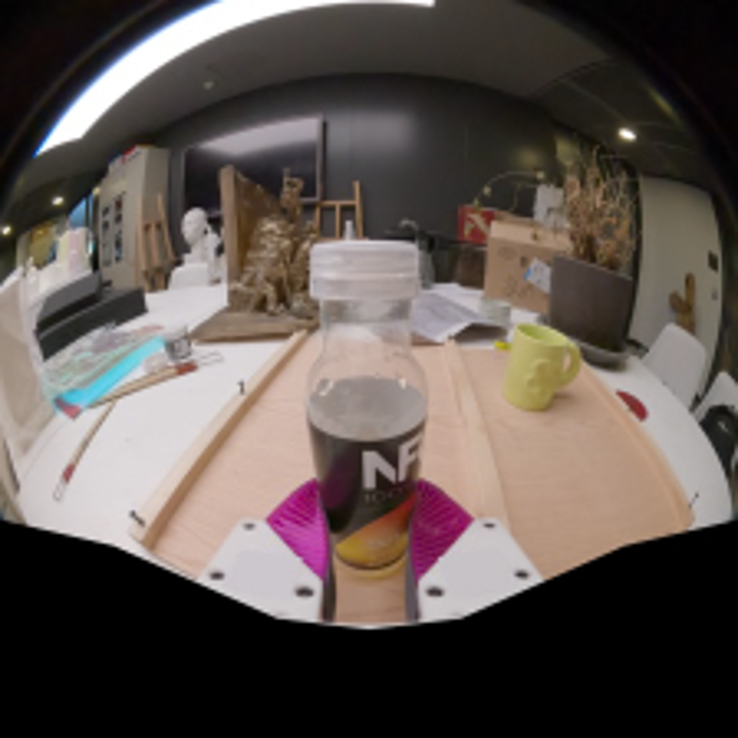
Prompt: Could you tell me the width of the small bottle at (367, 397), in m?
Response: 0.040 m.

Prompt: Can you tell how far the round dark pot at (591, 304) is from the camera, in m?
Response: 0.447 m.

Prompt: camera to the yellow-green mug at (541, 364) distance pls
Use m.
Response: 0.304 m.

